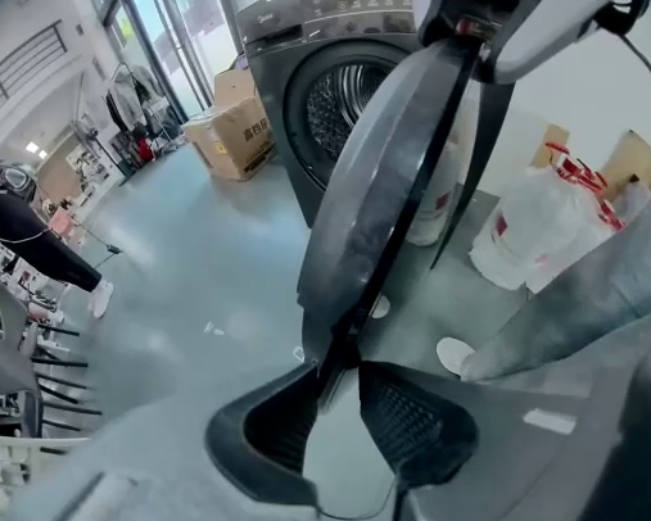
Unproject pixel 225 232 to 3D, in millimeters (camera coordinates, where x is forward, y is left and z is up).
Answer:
(1053, 577, 162)

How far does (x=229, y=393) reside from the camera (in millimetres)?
602

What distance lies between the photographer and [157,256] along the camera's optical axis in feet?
3.55

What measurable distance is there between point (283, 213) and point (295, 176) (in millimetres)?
405

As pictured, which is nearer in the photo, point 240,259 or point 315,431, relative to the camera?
point 315,431

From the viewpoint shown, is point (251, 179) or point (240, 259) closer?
point (240, 259)

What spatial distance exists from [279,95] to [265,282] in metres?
0.69

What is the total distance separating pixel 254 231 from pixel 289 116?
0.66m

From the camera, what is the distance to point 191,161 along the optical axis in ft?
6.02

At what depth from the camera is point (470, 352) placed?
1.741 ft

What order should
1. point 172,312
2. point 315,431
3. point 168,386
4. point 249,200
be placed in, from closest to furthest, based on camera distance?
point 315,431 → point 168,386 → point 172,312 → point 249,200

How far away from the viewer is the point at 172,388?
2.052 ft

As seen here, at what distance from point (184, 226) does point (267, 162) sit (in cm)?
76.4

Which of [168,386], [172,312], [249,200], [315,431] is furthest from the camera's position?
[249,200]

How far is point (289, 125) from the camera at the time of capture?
500 mm

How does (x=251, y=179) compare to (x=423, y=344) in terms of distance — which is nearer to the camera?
(x=423, y=344)

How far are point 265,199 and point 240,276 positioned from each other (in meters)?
0.53

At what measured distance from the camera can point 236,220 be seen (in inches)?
43.01

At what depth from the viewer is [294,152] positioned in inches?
22.60

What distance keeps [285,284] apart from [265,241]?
280 mm

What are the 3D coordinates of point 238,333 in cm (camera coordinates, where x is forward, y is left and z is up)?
(72.6, 35.9, -29.3)

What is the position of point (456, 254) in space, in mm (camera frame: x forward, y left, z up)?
(750, -576, 30)

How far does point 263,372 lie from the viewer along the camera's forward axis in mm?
632
